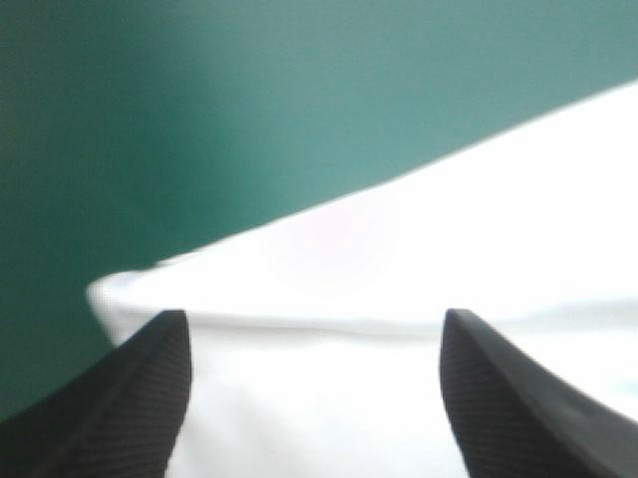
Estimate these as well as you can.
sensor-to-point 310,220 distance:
0.207 meters.
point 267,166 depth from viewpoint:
0.209 meters.
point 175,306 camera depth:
0.205 meters.
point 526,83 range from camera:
0.209 meters.
